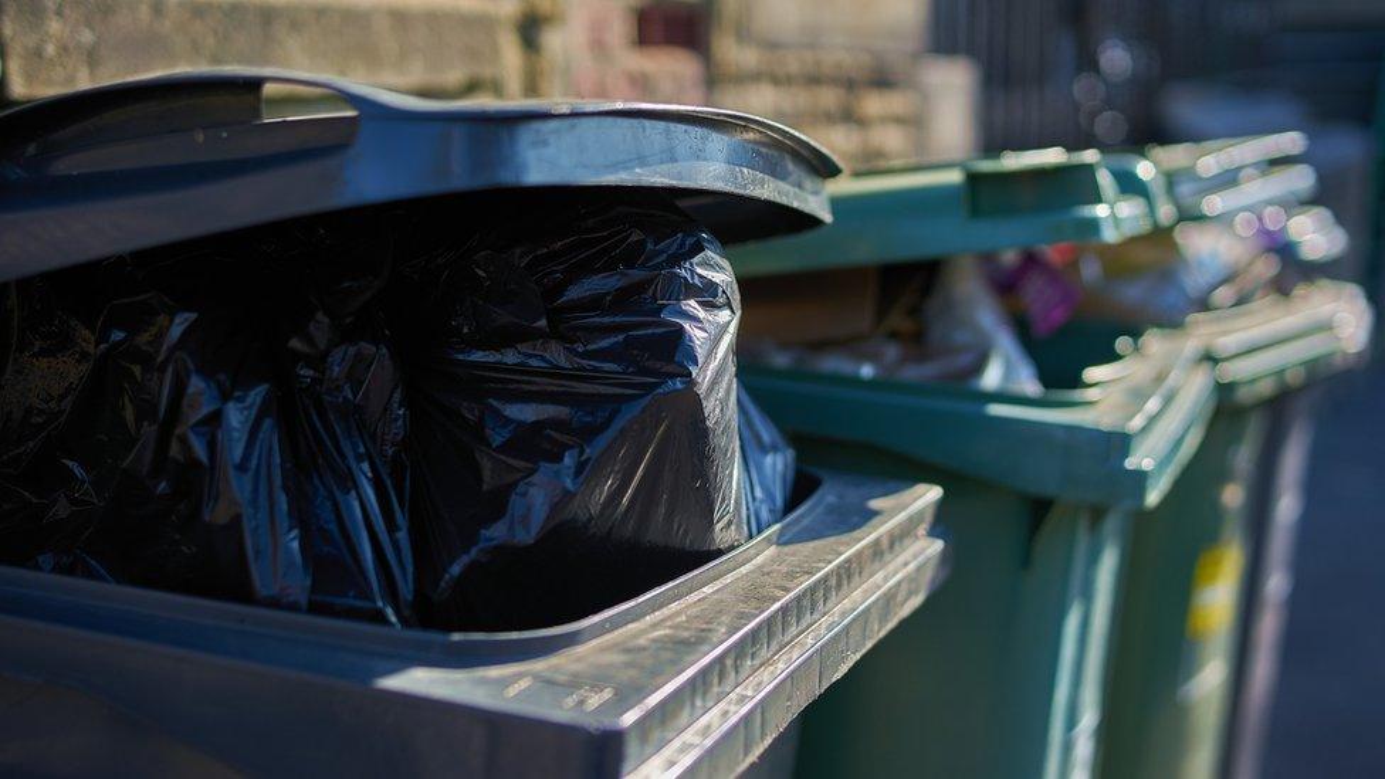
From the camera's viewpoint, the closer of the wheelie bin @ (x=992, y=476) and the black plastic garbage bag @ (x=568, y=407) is the black plastic garbage bag.
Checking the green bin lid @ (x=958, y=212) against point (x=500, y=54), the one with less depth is the green bin lid @ (x=958, y=212).
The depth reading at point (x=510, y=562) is 1.5 m.
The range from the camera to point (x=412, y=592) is 1.5 m.
